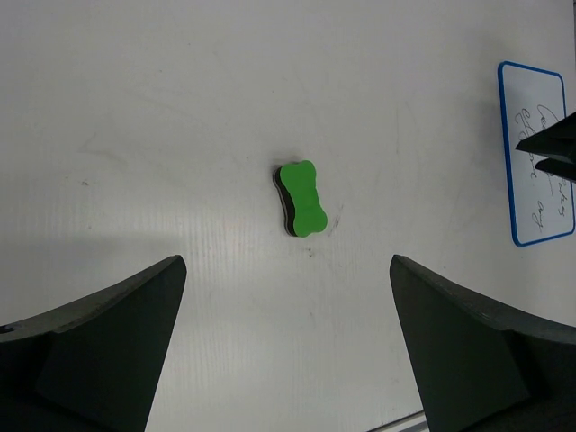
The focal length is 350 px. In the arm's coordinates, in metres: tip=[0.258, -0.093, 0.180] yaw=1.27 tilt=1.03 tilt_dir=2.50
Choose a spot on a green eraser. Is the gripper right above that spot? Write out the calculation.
Green eraser: at (294, 179)
Where the gripper would land: (189, 251)
Error right in the picture ≈ 0.093 m
Error up in the picture ≈ 0.067 m
Picture right, in the arm's axes = (cos(yaw), sin(yaw)) = (cos(1.27), sin(1.27)) = (0.296, 0.955)
Picture up, in the arm's axes = (-sin(yaw), cos(yaw)) = (-0.955, 0.296)
Move = error right * picture right + error up * picture up = 0.093 * (0.296, 0.955) + 0.067 * (-0.955, 0.296) = (-0.036, 0.109) m
Goal = tip + move = (0.258, -0.093) + (-0.036, 0.109) = (0.222, 0.016) m
Distance to move = sqrt((-0.036)^2 + 0.109^2) = 0.115 m
Lined up (within 0.02 m)? 0.115 >= 0.02, so no
